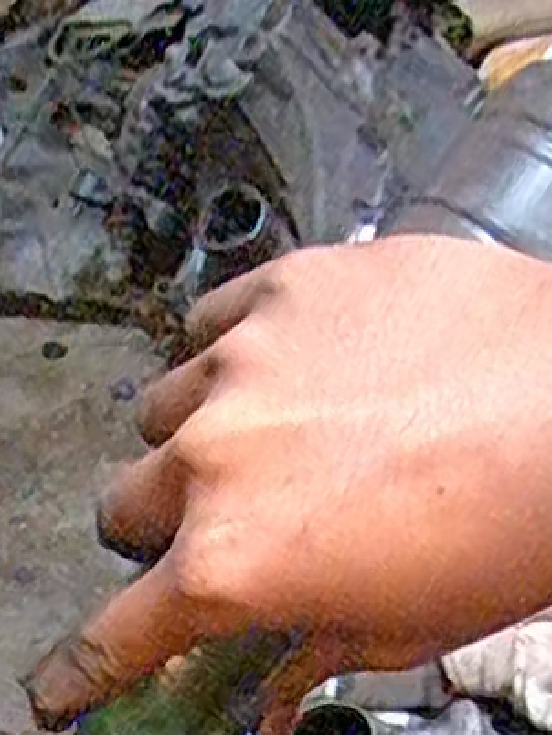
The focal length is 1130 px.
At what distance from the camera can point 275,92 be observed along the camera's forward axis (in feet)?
4.026

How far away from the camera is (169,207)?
1.335 m

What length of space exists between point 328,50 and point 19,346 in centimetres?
57.4

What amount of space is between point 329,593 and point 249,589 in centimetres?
1.6

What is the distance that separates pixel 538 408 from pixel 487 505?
2.1cm

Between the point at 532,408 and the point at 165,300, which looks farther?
the point at 165,300

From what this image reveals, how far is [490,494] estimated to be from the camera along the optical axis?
8.76 inches

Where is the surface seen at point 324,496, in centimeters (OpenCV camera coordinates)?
(1.0, 2.6, 22.6)

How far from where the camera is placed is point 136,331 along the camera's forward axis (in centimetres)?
150.3

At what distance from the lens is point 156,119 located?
1293mm

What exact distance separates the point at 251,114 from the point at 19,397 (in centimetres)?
47.2

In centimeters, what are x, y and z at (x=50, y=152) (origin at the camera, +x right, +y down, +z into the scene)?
(-31.8, -29.7, 163.1)

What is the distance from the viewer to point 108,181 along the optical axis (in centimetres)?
138.5

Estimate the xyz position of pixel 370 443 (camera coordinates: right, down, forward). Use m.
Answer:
(0.019, 0.015, 0.228)

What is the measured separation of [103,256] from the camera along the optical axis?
152.6 centimetres

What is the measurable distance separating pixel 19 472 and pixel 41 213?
0.442 metres

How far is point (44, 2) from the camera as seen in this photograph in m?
1.785

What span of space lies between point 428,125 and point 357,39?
0.141 metres

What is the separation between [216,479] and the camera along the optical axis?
23.2 centimetres
